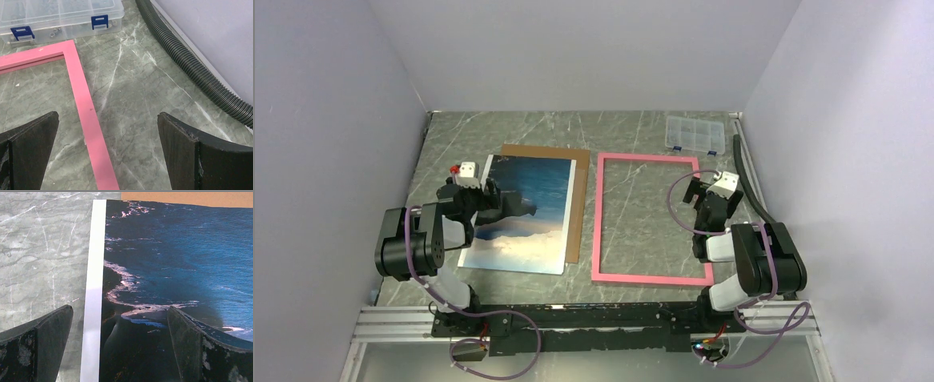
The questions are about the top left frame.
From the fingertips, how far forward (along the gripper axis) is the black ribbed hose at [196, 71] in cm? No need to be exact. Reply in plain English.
Along the tool axis, the black ribbed hose at [196, 71] sits beyond the tool tip by 10 cm.

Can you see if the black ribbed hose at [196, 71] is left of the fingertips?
Nope.

